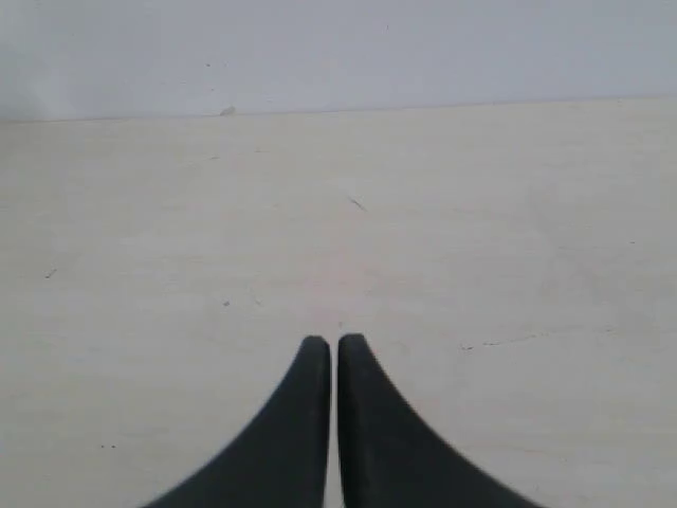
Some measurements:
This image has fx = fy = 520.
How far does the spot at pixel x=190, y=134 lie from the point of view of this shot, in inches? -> 25.6 in
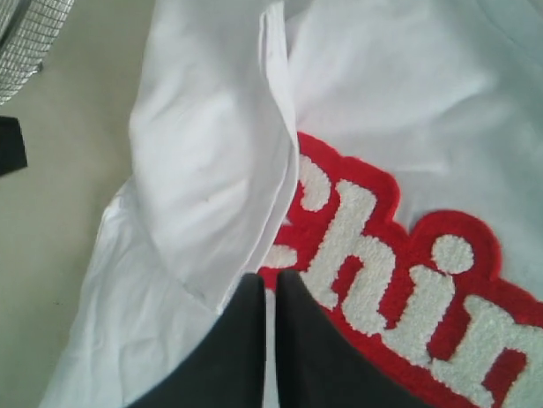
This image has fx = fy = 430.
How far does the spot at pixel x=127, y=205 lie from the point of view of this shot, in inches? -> 11.4 in
